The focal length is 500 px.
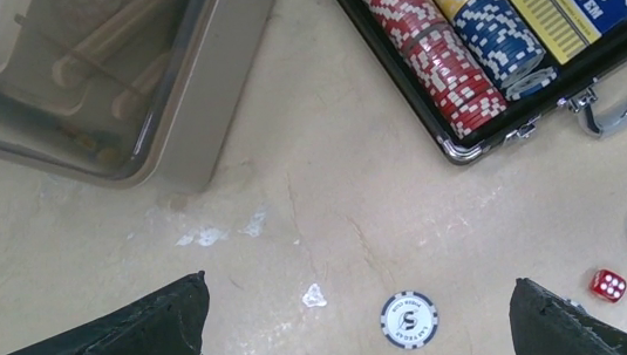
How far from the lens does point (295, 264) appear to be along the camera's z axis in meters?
0.370

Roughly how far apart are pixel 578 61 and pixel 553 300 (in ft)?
0.907

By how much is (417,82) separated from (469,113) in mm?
47

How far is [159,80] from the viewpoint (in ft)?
0.940

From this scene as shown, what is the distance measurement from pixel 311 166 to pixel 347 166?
27 mm

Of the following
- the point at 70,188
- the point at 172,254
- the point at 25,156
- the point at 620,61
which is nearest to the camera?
the point at 25,156

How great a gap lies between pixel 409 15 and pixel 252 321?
241 mm

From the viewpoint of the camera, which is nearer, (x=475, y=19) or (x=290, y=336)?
(x=475, y=19)

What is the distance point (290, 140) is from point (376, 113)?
6.9 centimetres

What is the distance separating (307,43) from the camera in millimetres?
402

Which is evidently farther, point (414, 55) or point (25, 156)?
point (414, 55)

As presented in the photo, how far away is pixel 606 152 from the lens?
0.342 metres

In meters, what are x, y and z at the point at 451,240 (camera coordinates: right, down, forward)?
(0.100, 0.045, 0.351)

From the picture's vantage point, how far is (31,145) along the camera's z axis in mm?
257

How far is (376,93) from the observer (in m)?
0.384

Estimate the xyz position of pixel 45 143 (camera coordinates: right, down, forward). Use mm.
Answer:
(-123, -15, 253)

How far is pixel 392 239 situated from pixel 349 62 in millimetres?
140

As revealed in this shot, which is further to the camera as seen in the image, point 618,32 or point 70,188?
point 70,188

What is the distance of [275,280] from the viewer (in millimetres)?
370

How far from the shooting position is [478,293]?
0.341 meters

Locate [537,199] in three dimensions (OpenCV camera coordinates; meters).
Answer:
(0.162, 0.016, 0.345)

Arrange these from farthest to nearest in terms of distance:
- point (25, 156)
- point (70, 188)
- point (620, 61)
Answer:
point (70, 188) → point (620, 61) → point (25, 156)

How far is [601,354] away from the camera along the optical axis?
80 millimetres
